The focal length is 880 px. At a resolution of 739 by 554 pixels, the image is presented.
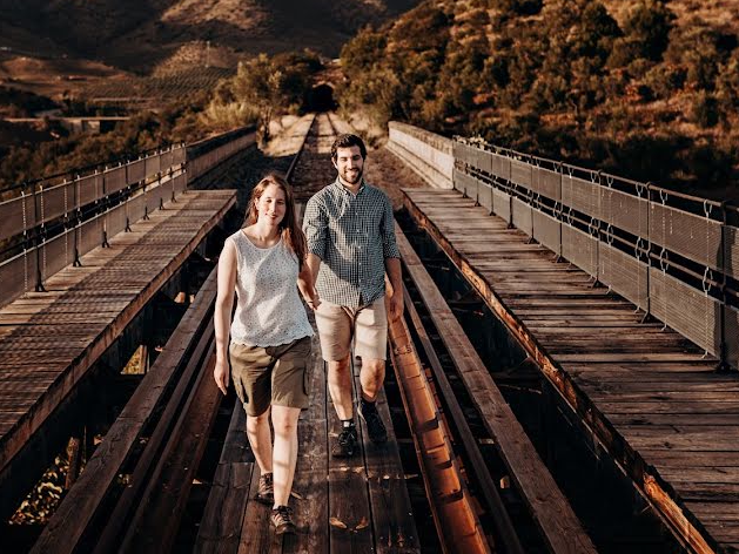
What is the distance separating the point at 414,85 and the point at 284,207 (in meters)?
51.0

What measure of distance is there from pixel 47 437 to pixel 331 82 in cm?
6818

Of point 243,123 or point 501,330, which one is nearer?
point 501,330

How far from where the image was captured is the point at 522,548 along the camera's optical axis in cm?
497

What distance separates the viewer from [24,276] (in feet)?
31.6

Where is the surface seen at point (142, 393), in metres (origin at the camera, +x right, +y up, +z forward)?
(-1.85, -0.95, 7.09)

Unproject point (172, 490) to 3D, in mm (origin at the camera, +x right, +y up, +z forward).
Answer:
(-1266, -1366, 5599)

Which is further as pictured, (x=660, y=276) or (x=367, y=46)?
(x=367, y=46)

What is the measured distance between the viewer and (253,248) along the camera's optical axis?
4.66 m

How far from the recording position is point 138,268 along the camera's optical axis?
11.3m

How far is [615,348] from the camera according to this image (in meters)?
7.79

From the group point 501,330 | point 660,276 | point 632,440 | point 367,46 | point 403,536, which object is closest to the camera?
point 403,536

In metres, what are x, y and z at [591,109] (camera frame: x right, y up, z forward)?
(10.46, 7.92, 41.95)

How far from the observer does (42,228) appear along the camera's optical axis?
35.2ft

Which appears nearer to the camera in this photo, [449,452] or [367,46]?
[449,452]

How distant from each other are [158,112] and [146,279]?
64177 millimetres

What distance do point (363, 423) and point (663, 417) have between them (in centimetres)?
208

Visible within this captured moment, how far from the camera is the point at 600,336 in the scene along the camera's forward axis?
26.9ft

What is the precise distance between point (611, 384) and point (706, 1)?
49.5 m

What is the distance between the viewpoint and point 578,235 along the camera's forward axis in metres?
11.0

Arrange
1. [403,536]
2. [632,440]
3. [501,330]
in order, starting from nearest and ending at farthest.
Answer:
1. [403,536]
2. [632,440]
3. [501,330]

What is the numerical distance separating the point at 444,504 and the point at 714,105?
34.6m

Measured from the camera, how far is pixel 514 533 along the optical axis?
16.9 ft
